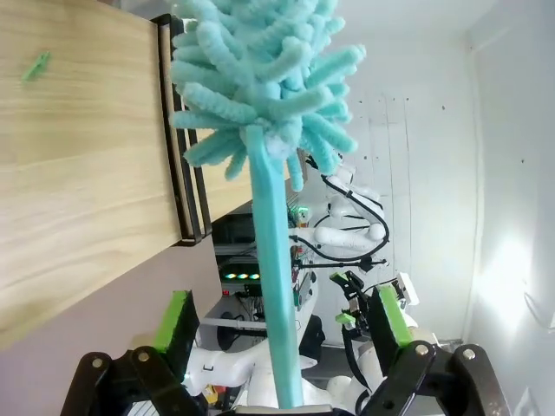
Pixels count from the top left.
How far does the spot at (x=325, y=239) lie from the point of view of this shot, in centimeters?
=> In this image, the depth of the spot at (x=325, y=239) is roughly 186.7 centimeters.
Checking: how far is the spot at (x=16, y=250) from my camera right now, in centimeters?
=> The depth of the spot at (x=16, y=250) is 11.8 centimeters.
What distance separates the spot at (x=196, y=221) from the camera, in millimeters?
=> From where the picture was taken, the spot at (x=196, y=221) is about 266 millimeters away.
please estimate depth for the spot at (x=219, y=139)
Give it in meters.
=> From the lens, the spot at (x=219, y=139) is about 0.128 meters away.
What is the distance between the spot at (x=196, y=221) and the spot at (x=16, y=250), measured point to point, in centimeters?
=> Straight-line distance, the spot at (x=196, y=221) to the spot at (x=16, y=250): 16.1 centimeters.
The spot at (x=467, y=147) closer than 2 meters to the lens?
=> no
